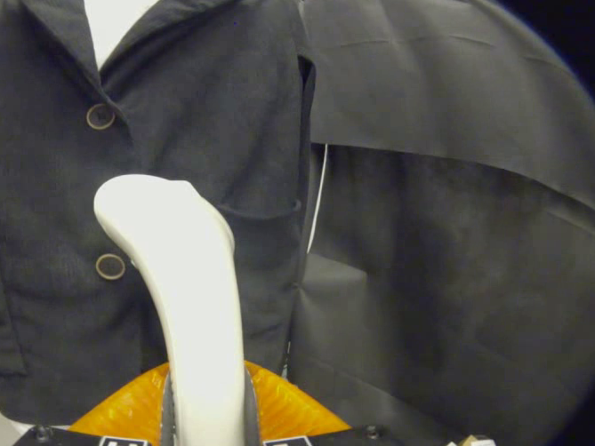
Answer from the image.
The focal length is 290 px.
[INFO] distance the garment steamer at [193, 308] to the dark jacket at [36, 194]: 151 mm
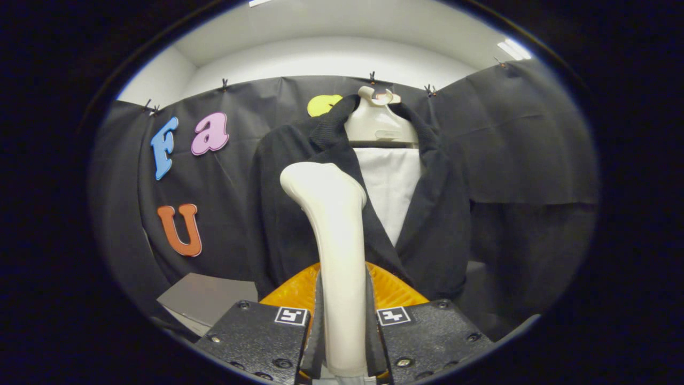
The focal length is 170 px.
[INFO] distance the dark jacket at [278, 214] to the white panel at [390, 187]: 157 mm
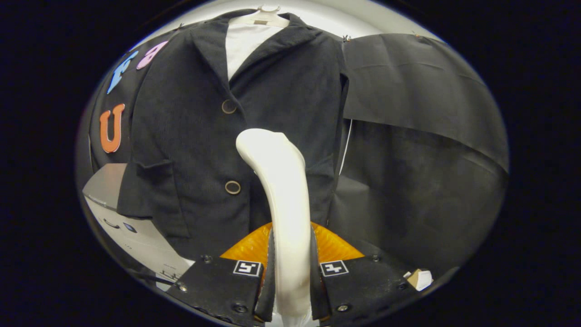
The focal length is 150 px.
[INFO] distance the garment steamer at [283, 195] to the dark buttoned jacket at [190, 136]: 154 mm
